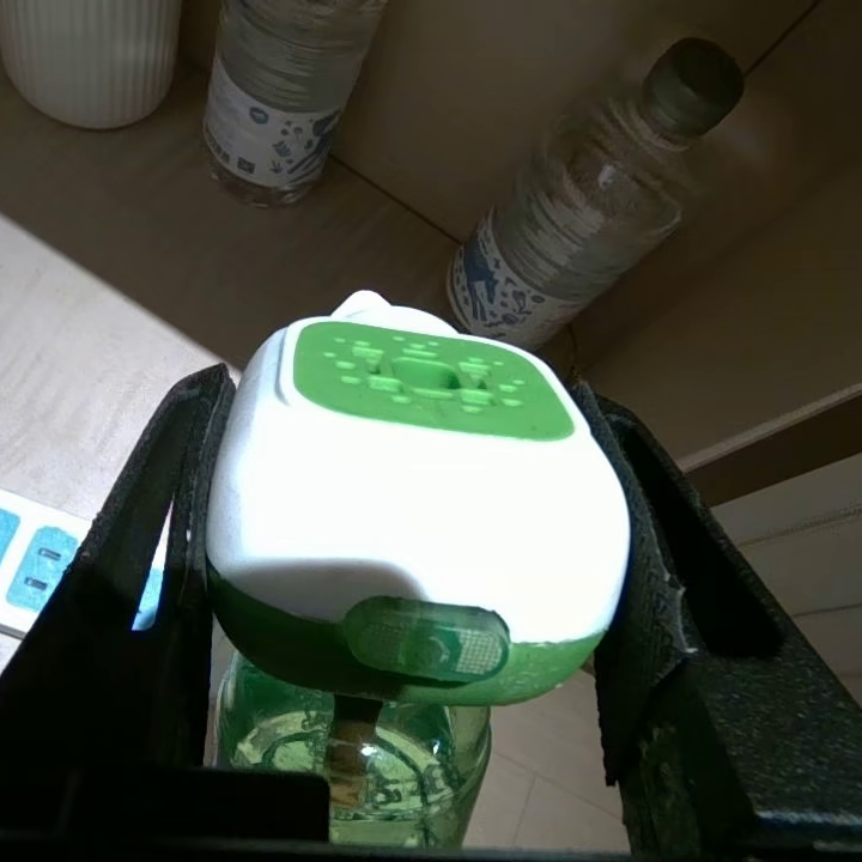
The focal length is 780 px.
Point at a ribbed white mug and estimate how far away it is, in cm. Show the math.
Pixel: (90, 49)
Endpoints: (5, 64), (174, 64)
Apparent size = 174 - 5 = 169 px
Physical size ≈ 9.0 cm
Distance = focal length · physical size / apparent size = 780 · 9.0 / 169 = 41.5 cm
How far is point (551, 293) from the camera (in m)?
0.374
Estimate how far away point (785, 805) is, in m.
0.061
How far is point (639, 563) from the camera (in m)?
0.086
